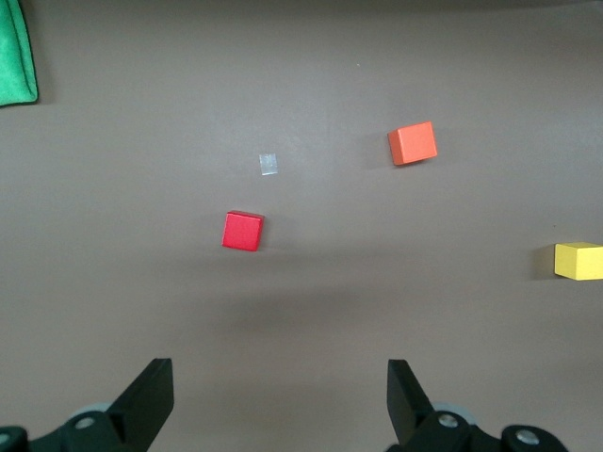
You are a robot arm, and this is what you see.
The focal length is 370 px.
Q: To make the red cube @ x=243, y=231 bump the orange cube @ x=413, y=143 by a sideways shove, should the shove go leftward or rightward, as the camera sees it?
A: Rightward.
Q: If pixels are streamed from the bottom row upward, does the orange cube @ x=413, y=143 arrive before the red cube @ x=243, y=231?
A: No.
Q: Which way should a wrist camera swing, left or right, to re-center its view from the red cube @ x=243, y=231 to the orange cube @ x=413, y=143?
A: Right.
